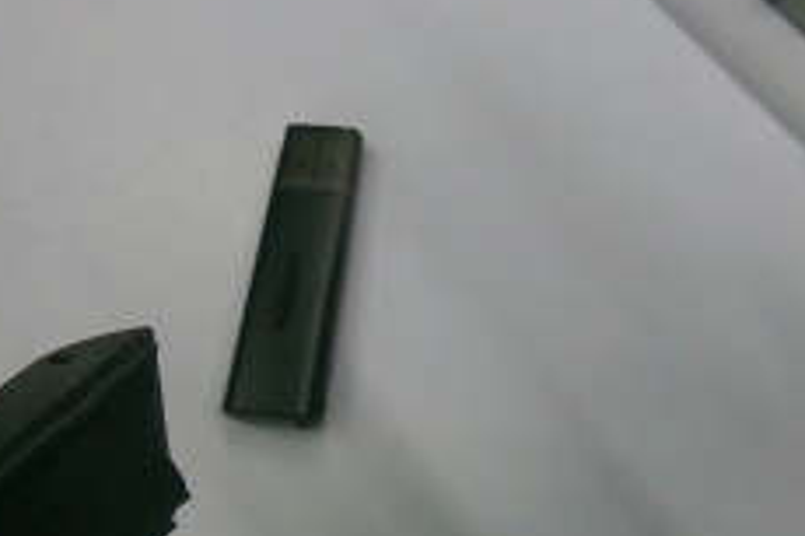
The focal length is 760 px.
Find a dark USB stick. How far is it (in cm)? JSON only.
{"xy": [281, 352], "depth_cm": 13.8}
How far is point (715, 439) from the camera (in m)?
0.141
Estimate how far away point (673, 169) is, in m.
0.160
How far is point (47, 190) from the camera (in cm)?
16.0
